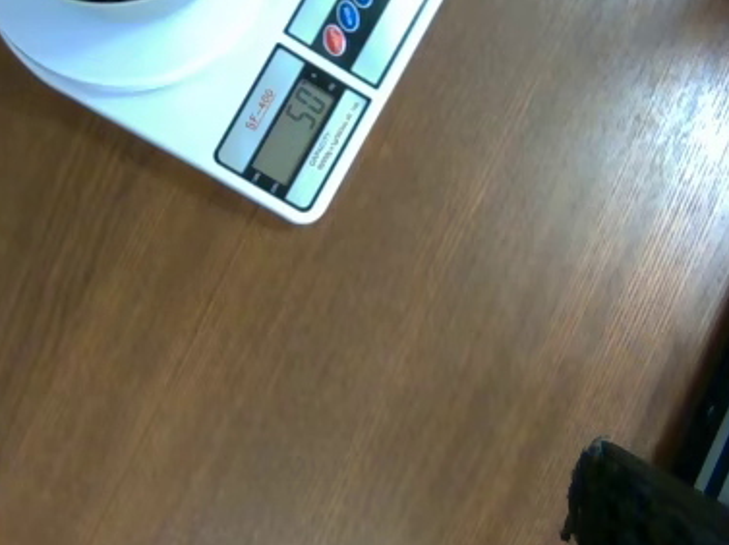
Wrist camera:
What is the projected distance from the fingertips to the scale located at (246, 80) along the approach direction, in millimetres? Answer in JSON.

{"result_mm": 248}

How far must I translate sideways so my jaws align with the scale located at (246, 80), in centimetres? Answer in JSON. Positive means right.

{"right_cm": -2.1}

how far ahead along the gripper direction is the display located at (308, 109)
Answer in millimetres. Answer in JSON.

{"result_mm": 246}

